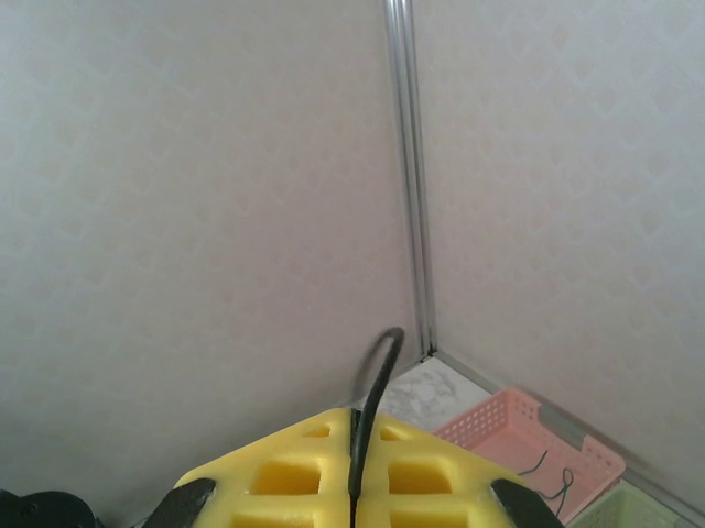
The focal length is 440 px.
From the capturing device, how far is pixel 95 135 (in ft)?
1.831

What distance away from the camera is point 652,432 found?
61.9cm

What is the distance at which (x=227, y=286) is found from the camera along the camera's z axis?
0.727 metres

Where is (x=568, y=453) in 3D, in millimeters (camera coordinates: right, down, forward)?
(330, 285, 659)

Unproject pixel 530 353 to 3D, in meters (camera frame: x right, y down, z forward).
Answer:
(0.318, 0.155, 0.774)

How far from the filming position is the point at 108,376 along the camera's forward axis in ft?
2.173

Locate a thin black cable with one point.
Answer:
[377,375]

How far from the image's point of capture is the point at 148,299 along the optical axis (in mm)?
660

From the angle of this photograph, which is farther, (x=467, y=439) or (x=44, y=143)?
(x=467, y=439)

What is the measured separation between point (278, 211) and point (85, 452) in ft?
1.607

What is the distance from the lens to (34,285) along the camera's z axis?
57.3 centimetres

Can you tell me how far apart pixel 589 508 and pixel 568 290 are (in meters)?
0.291

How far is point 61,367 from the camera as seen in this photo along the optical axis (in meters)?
0.622

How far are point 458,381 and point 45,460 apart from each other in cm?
72.9

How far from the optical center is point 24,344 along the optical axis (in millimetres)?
588

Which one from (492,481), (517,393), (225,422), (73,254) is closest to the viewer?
(492,481)

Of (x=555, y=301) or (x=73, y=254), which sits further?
(x=555, y=301)

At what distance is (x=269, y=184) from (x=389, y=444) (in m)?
0.675
